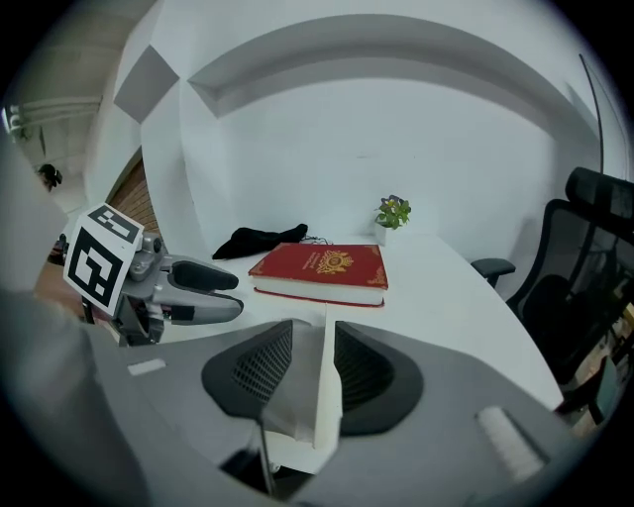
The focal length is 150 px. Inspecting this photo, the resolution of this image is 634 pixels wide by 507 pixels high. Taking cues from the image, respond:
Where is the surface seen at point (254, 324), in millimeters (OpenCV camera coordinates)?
(-106, 127, 233)

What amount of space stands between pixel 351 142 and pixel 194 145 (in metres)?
0.546

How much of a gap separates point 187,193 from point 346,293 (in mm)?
595

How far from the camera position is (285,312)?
25.6cm

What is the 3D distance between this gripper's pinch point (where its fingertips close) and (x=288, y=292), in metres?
0.189

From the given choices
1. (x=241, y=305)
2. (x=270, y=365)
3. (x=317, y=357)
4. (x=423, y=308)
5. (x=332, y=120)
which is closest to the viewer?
(x=270, y=365)

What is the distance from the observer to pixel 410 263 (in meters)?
0.344

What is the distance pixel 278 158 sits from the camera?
478mm

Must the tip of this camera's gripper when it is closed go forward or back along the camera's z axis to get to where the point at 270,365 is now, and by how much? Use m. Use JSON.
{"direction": "back", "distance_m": 0.029}

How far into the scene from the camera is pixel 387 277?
1.025 feet

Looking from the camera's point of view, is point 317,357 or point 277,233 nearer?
point 317,357

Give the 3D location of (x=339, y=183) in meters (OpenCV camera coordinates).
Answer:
(0.079, -0.229, 0.481)

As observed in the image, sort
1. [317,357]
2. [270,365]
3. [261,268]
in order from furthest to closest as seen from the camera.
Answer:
1. [261,268]
2. [317,357]
3. [270,365]

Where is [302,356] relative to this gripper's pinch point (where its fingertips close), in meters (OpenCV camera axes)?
(-0.011, 0.090, 0.071)

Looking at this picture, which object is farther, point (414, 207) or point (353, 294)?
point (414, 207)

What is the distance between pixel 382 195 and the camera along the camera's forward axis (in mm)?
467

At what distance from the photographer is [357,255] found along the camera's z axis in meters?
0.323

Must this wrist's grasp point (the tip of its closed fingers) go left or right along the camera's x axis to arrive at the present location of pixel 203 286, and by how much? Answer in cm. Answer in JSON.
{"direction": "left", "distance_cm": 15.6}

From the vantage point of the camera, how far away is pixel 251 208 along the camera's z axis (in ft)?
1.929

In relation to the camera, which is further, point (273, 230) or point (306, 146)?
point (273, 230)

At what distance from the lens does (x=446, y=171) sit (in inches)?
14.72

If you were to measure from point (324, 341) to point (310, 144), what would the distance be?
0.543 m

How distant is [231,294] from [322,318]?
0.215 meters

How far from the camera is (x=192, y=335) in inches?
7.95

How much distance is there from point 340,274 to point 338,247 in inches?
4.82

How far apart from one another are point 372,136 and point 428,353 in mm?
544

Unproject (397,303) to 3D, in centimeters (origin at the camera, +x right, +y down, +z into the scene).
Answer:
(14.8, 9.5, 24.4)
